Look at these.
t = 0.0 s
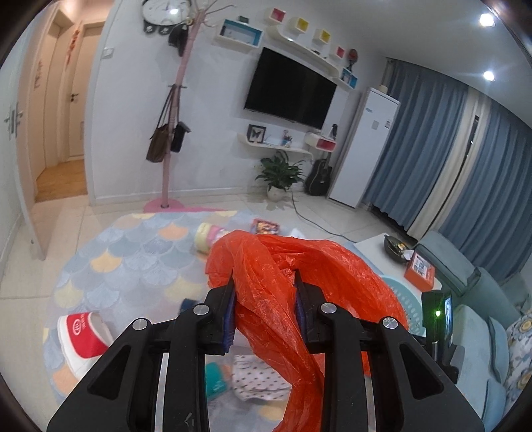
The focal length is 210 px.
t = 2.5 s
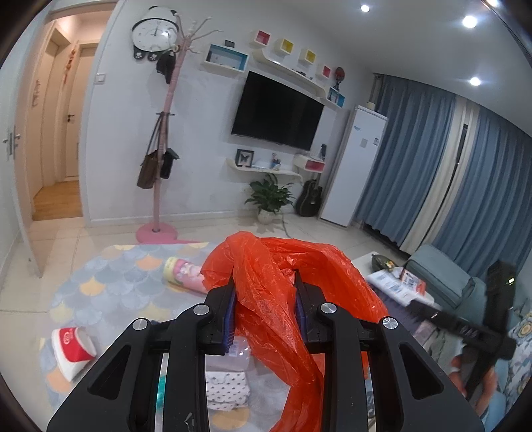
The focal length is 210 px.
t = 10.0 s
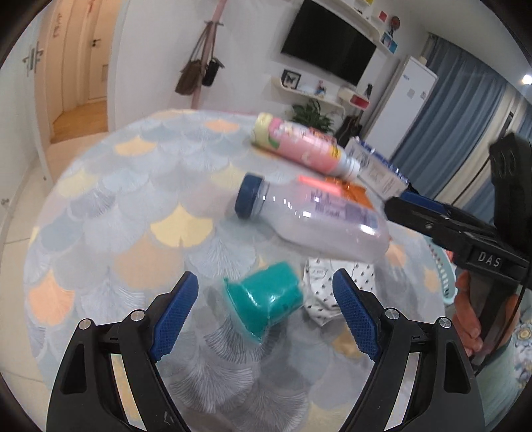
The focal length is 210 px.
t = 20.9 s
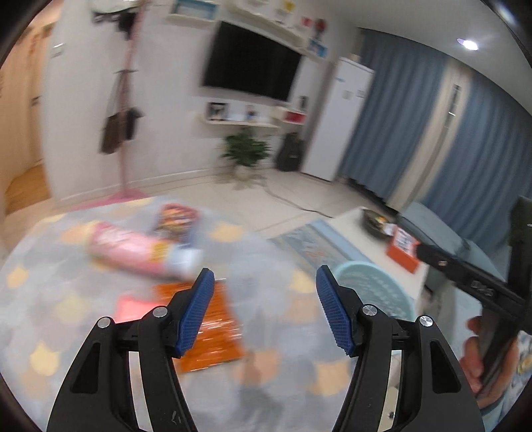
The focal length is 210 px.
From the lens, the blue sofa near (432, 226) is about 153 cm away.
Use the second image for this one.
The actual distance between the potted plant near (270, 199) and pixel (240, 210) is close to 37 cm.
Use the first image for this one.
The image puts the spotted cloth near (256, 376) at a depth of 19 cm.
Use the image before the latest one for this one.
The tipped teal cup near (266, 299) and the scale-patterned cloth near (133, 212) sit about 14 cm from each other.
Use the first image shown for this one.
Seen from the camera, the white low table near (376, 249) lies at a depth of 121 cm.
